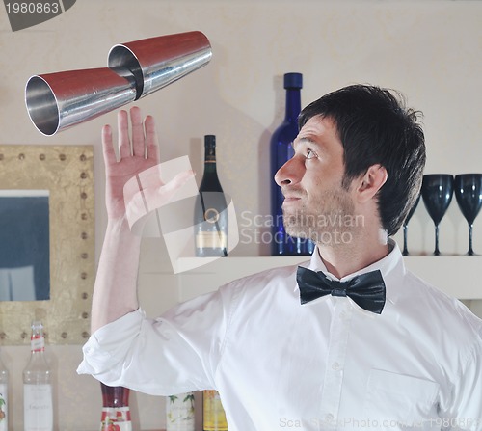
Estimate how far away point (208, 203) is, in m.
2.080
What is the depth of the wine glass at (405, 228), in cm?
214.6
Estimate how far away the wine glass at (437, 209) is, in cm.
208.6
